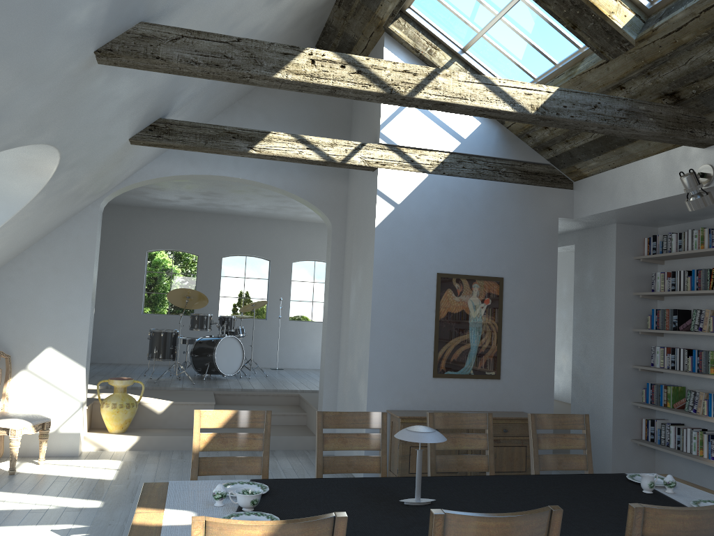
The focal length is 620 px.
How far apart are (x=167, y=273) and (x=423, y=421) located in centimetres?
754

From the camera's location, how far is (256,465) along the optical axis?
373 cm

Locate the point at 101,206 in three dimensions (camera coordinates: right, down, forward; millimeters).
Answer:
(-2796, -668, 6767)

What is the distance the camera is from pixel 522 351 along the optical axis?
6.43 m

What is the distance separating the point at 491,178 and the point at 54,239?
4647 millimetres

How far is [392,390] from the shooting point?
6.05 meters

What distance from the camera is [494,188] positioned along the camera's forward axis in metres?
6.46

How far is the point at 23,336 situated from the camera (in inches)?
252

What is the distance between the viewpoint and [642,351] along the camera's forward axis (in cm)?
679

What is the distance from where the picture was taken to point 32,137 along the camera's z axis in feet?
13.6

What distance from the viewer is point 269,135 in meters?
5.92

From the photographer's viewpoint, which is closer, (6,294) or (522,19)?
(522,19)

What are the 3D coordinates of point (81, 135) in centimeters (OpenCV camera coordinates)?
(-210, -101, 471)

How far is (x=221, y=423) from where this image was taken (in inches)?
148

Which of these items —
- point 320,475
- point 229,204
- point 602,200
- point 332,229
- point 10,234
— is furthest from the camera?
point 229,204

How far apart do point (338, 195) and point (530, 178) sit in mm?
2210

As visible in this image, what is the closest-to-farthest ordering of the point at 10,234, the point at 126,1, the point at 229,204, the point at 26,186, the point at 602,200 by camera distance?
the point at 126,1 → the point at 26,186 → the point at 10,234 → the point at 602,200 → the point at 229,204

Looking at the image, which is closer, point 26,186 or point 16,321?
point 26,186

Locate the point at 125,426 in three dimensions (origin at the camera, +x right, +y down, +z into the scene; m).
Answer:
(-2.61, 1.78, 6.97)

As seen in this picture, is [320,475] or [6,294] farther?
[6,294]

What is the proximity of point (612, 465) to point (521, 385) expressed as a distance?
54.4 inches

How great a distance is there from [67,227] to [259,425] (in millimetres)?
3994

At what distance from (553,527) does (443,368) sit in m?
4.13
